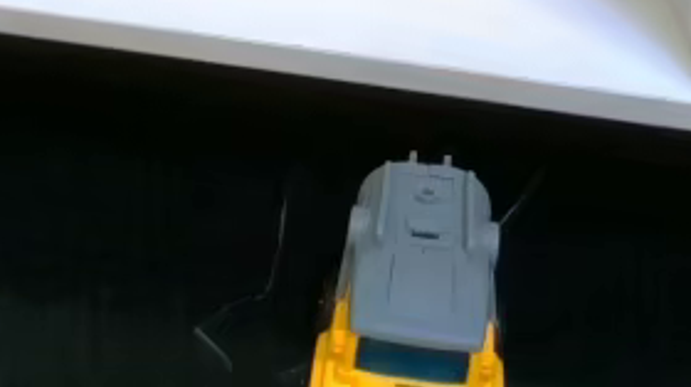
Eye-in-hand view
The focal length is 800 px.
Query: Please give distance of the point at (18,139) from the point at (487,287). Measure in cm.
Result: roughly 26.0 cm
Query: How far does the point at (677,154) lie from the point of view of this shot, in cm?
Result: roughly 41.6 cm
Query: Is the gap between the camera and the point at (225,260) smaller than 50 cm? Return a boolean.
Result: true
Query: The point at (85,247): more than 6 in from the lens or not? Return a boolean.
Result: true
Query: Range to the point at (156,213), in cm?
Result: roughly 35.4 cm
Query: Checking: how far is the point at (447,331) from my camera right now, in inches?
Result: roughly 8.8 in
